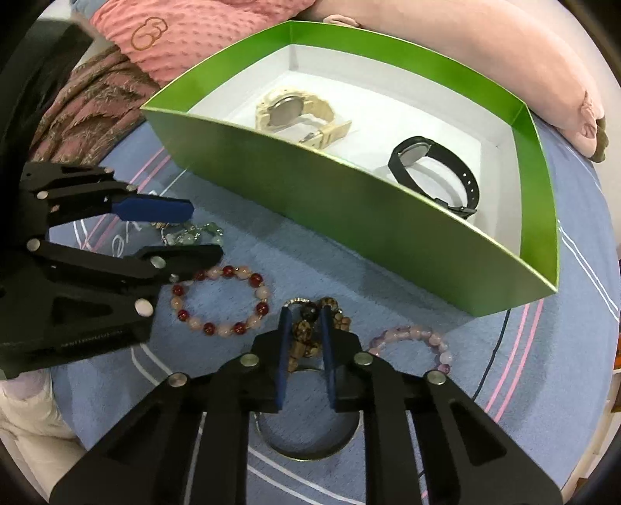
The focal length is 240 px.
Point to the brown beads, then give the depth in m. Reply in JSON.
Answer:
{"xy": [305, 334], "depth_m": 0.127}

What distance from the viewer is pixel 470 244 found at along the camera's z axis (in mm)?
82

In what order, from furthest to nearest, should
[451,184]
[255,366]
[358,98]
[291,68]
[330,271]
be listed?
[291,68]
[358,98]
[451,184]
[330,271]
[255,366]

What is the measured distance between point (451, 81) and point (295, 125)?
17.1 centimetres

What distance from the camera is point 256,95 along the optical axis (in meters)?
0.218

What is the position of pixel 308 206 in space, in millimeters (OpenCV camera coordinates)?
(1, -26, 132)

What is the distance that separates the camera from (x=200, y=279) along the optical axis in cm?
14.6

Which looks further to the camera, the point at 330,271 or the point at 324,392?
the point at 330,271

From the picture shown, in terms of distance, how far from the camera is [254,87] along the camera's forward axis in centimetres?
21.2

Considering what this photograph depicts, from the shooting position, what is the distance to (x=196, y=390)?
66mm

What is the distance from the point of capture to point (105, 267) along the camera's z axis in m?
0.067

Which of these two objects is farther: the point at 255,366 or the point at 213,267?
the point at 213,267

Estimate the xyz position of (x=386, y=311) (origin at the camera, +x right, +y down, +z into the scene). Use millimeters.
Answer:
(49, 35, 137)

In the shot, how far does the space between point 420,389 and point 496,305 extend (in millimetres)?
82

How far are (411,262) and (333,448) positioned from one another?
0.119m

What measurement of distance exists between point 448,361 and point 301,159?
0.143 metres

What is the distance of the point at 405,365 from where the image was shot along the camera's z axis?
0.406 feet

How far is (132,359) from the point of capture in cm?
12.6
